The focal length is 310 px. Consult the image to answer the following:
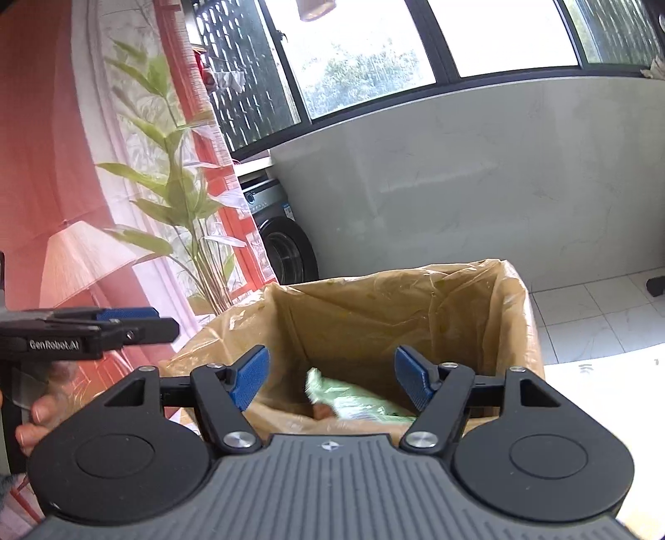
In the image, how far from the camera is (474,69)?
106.7 centimetres

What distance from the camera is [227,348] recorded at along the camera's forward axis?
313mm

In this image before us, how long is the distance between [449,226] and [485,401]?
1348 mm

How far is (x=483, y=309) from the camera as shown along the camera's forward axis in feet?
0.863

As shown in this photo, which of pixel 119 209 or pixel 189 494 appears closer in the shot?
pixel 189 494

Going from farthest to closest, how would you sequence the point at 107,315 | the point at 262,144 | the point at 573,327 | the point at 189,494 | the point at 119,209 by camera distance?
the point at 262,144, the point at 573,327, the point at 119,209, the point at 107,315, the point at 189,494

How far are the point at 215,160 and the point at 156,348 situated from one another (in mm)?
486

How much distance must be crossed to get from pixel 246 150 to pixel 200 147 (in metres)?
0.963

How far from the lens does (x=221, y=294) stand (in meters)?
0.731

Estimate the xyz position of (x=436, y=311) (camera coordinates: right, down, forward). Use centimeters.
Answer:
(10.6, 3.6, 29.9)

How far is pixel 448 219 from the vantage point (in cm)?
129.9

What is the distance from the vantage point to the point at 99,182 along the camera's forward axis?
46.4cm

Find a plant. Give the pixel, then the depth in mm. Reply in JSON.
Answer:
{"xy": [183, 200], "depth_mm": 649}

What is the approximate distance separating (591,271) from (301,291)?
1.518 metres

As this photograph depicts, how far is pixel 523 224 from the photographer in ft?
3.873

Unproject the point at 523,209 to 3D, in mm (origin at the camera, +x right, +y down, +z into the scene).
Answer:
(847, -289, 1149)

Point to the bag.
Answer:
(353,401)

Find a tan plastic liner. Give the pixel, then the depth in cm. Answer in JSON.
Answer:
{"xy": [416, 299], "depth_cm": 30.8}

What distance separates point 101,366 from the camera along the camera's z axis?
44.7 cm

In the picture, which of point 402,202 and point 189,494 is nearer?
point 189,494
